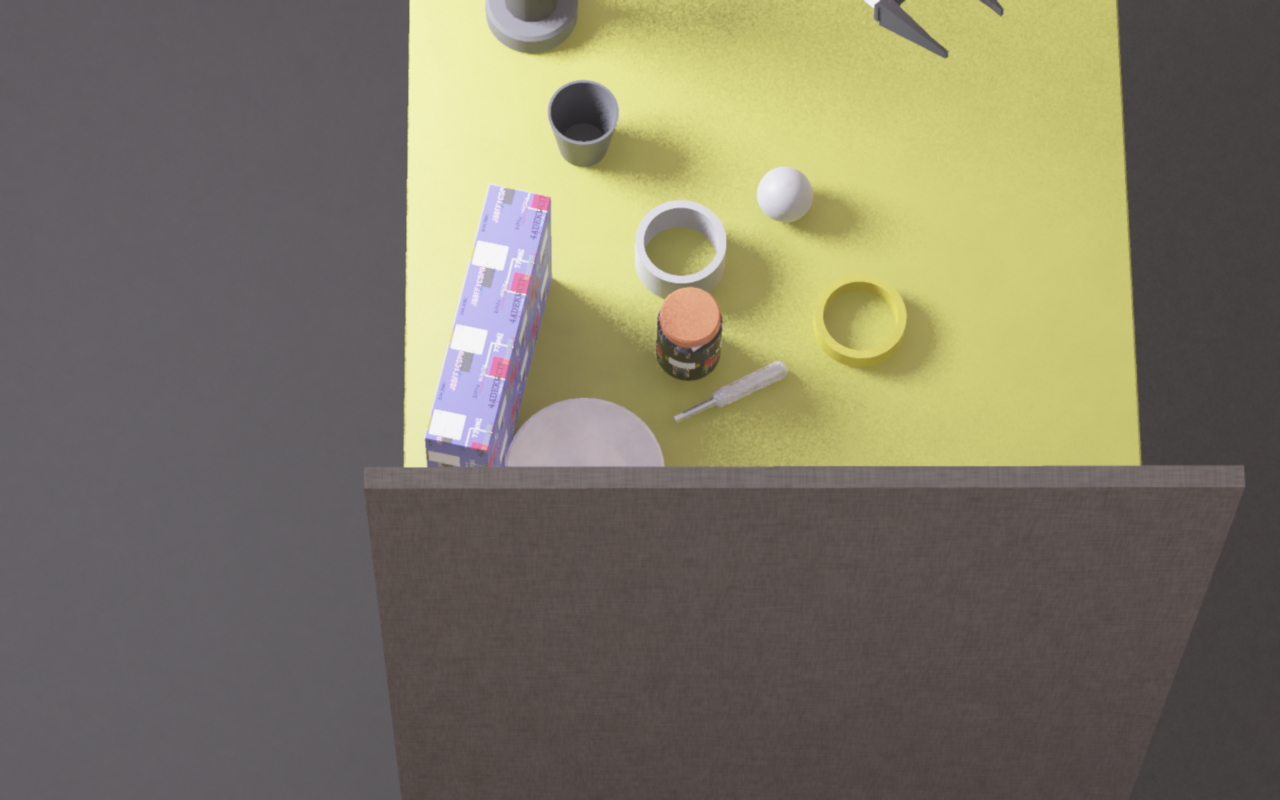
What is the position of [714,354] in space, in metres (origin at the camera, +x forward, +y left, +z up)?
(4.575, -0.074, 0.045)

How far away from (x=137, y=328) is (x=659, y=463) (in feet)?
4.18

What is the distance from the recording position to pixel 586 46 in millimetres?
4755

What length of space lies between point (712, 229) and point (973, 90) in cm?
32.5

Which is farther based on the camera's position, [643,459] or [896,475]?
[643,459]

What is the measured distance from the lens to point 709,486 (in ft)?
12.92

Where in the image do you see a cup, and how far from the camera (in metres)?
(583, 121), 4.714 metres

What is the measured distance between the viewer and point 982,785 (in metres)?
4.73

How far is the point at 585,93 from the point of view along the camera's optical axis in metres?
4.67

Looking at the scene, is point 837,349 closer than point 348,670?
Yes

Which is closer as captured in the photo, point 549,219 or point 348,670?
point 549,219

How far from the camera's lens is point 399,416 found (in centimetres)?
560.6

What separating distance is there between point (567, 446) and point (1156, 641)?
64.4 centimetres

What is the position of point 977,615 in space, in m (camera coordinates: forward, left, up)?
(4.247, -0.313, -0.200)

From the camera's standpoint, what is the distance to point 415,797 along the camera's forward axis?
4.76m

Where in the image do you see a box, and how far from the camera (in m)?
[493,333], 4.418 m

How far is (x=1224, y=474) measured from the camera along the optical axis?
394.9 cm

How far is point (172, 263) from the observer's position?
18.636 ft

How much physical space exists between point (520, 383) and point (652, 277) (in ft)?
0.59
